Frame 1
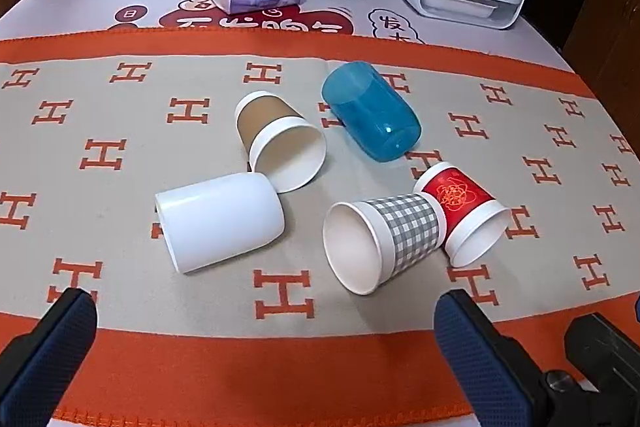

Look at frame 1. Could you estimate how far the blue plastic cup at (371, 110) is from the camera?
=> 394 mm.
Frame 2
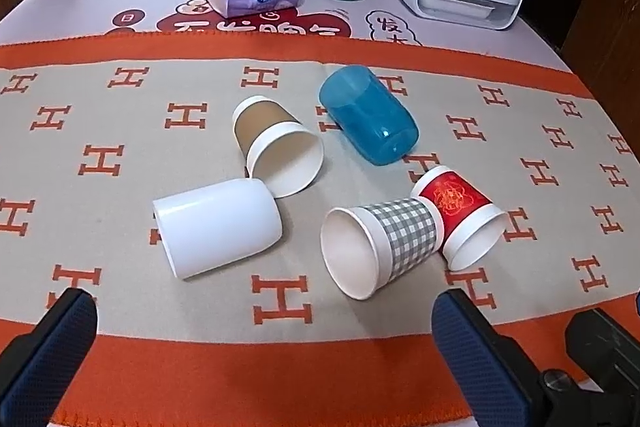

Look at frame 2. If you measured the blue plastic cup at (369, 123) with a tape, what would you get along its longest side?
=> 116 mm.
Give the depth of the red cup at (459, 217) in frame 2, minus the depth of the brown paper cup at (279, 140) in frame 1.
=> -49 mm.
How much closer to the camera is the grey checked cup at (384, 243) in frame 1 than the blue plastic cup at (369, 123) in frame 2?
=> 123 mm.
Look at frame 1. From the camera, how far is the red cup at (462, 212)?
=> 302 mm.
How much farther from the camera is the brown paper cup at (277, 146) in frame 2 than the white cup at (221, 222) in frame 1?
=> 57 mm.
